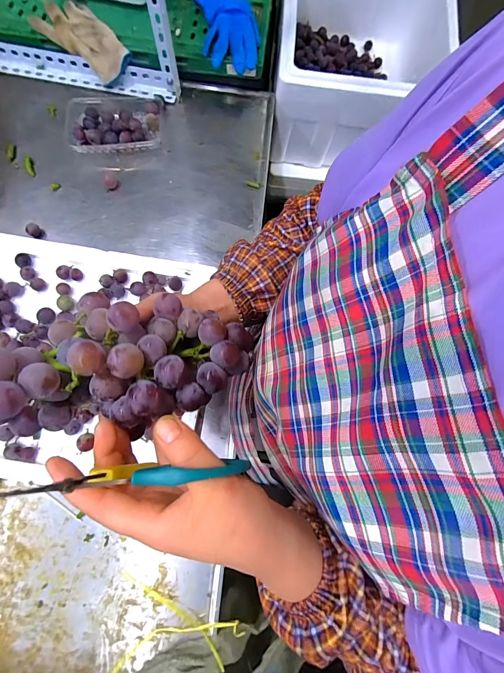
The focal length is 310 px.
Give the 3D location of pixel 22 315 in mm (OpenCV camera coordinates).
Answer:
(-395, -34, 504)

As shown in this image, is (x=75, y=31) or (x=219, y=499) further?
(x=75, y=31)

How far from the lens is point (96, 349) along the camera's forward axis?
21.7cm

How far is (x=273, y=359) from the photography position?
0.275m

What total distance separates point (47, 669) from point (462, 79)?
76.4 cm

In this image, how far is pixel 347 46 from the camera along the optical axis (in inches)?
32.13

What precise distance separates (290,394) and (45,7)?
879 millimetres

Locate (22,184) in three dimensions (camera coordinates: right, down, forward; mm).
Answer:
(-440, -285, 571)

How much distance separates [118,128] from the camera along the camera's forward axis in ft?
1.908

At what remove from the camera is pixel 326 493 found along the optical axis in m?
0.214

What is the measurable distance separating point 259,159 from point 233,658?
848 millimetres

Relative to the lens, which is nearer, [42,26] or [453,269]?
[453,269]

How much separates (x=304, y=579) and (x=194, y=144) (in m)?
0.698

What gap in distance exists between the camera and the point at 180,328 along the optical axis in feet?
0.882

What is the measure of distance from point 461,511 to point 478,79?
23.2cm

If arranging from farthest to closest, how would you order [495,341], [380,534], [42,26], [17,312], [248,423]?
[42,26], [17,312], [248,423], [380,534], [495,341]

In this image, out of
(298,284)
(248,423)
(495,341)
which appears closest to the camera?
(495,341)

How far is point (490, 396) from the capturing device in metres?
0.157

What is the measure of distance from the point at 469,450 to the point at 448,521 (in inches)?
1.65

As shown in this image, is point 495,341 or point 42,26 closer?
point 495,341

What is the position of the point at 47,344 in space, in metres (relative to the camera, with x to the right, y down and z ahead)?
(-0.334, 0.015, 0.479)

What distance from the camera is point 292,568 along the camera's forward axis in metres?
0.203

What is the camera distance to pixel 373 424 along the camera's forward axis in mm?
191
